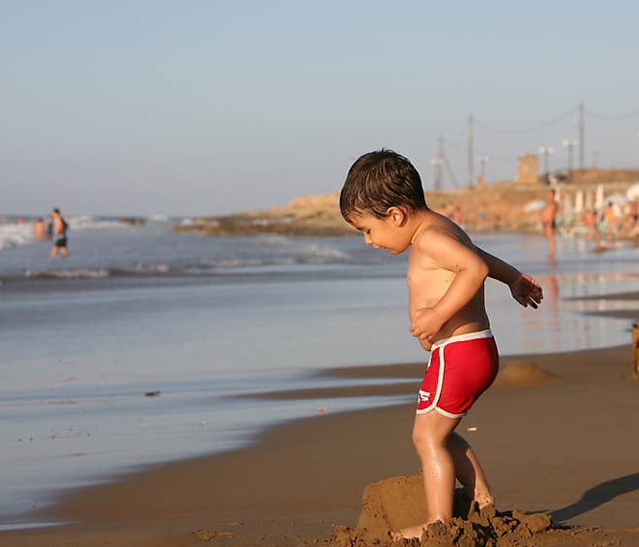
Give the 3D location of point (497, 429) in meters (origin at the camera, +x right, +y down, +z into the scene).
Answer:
(1.15, 1.01, 7.85)

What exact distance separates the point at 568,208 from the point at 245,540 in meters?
67.6

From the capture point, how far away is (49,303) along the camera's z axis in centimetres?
2228

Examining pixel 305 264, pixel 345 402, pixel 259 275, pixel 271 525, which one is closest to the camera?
pixel 271 525

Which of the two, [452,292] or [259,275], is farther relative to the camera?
[259,275]

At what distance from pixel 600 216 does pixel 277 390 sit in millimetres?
44766

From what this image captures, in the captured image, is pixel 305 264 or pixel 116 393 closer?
pixel 116 393

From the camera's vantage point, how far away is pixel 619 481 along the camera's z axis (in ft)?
20.4

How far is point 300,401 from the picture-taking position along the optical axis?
9765 mm

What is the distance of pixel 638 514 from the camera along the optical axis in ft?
17.4

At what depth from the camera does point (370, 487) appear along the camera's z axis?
5057mm

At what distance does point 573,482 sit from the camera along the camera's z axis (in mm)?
6275

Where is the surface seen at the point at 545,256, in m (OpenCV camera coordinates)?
(7.03, -0.54, 37.73)

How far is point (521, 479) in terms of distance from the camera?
6376 mm

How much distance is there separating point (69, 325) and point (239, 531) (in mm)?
12537

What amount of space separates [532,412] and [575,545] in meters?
3.89

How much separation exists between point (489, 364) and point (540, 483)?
66.7 inches

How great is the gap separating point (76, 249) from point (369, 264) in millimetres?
20791

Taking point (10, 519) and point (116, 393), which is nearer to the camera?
point (10, 519)

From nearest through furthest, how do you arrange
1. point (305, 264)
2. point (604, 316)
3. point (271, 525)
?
point (271, 525)
point (604, 316)
point (305, 264)

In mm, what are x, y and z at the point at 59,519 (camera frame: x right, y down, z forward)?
(-1254, 1187, 5842)

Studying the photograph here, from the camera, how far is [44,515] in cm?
592

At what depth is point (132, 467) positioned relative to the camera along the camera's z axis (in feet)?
23.4
